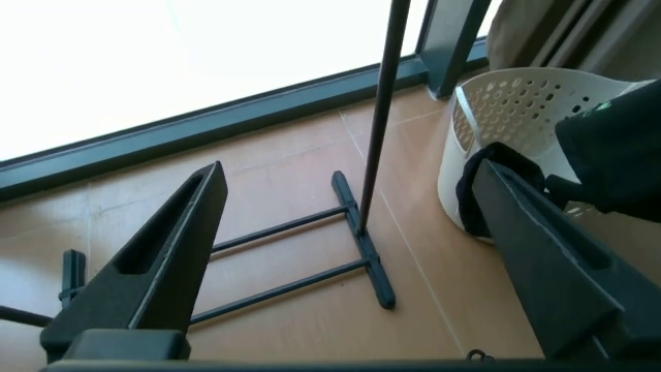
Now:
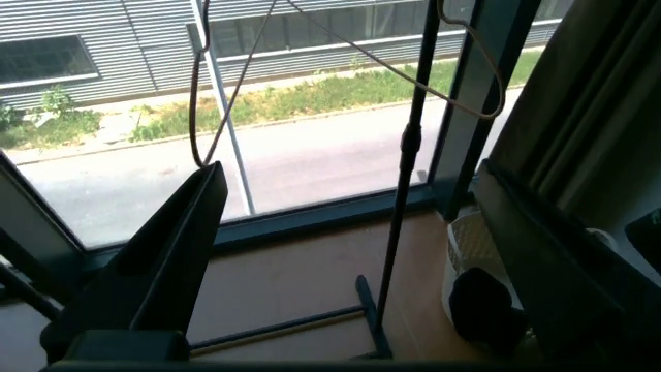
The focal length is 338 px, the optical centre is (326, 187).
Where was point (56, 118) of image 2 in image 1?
out of view
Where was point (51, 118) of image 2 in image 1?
out of view
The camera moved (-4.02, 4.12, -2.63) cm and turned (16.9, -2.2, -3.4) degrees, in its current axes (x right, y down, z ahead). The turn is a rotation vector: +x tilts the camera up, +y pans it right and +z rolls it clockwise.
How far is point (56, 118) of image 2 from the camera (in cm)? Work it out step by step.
Same point in image 1: out of view, so can't triangulate
Estimated depth ≈ 113.4 cm
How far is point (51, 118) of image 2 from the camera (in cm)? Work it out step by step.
Same point in image 1: out of view, so can't triangulate
Estimated depth ≈ 113.1 cm
